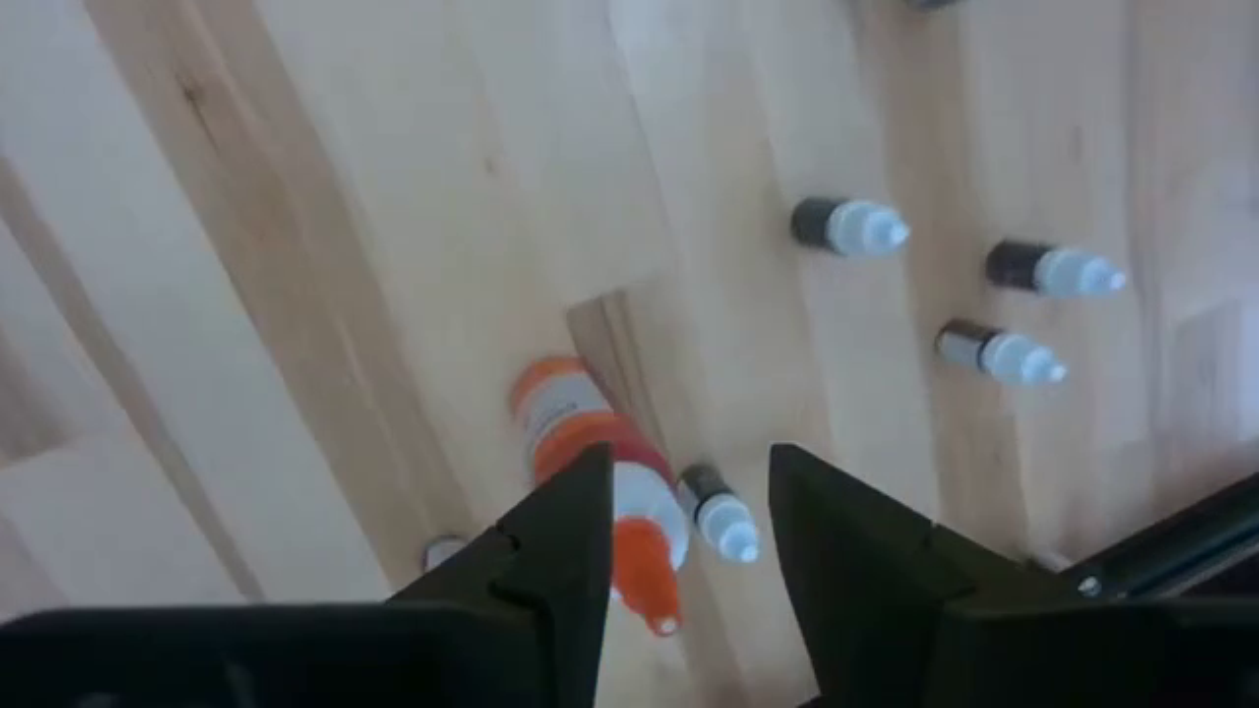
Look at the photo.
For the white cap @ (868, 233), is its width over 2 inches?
no
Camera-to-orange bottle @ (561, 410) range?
6.9 inches.
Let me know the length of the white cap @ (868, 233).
Approximately 1.0 inches.
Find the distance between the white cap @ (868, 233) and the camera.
Around 7.8 inches.
